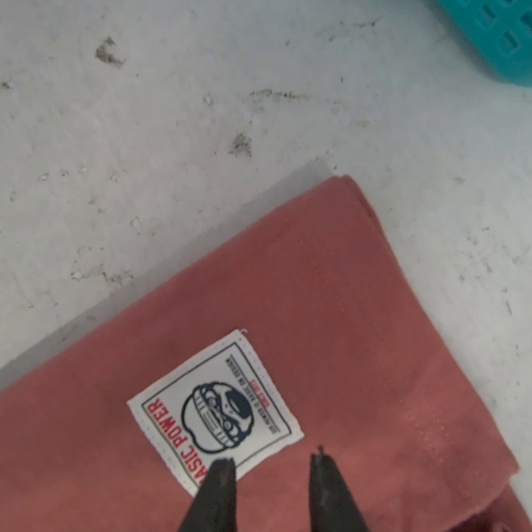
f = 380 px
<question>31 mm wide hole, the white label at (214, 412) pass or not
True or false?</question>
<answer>false</answer>
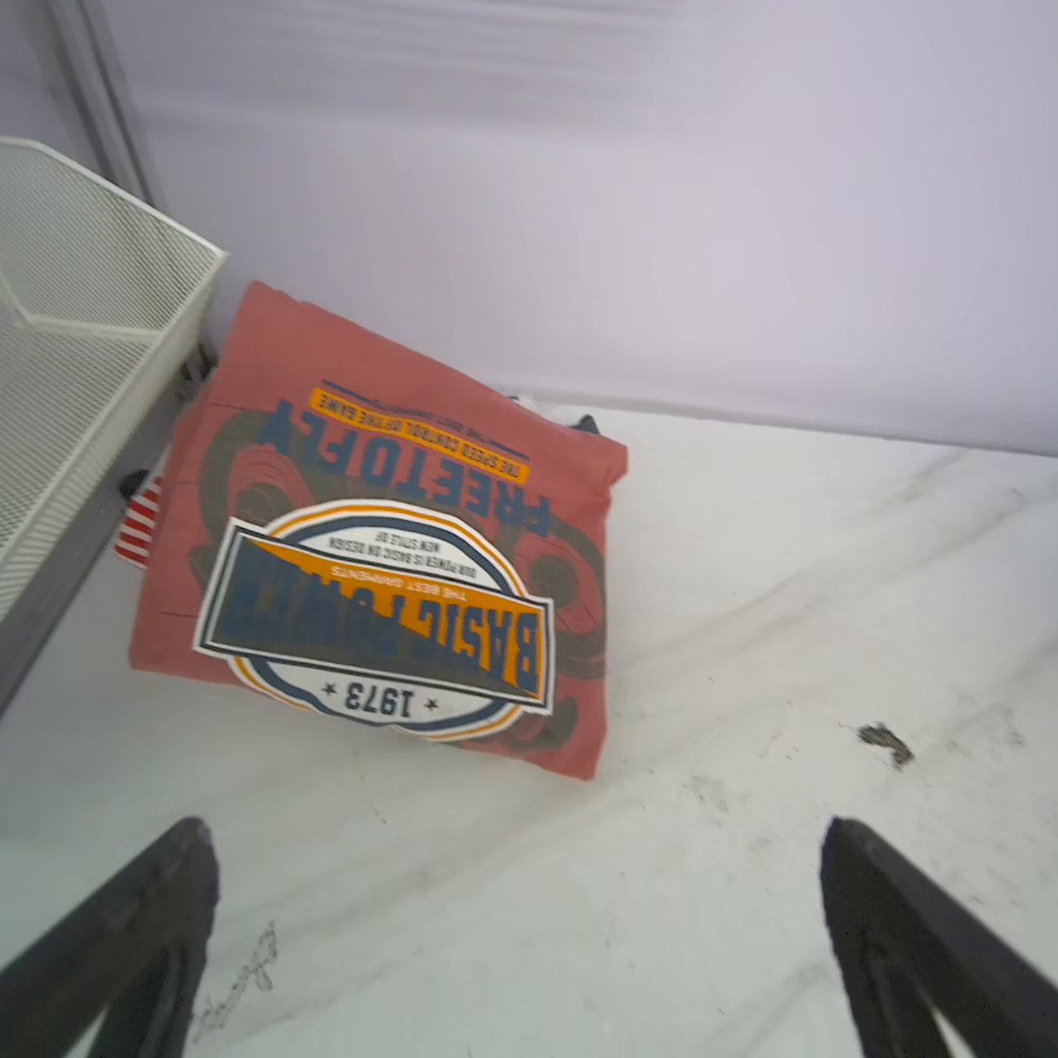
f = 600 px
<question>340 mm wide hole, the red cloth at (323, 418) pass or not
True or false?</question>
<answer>true</answer>
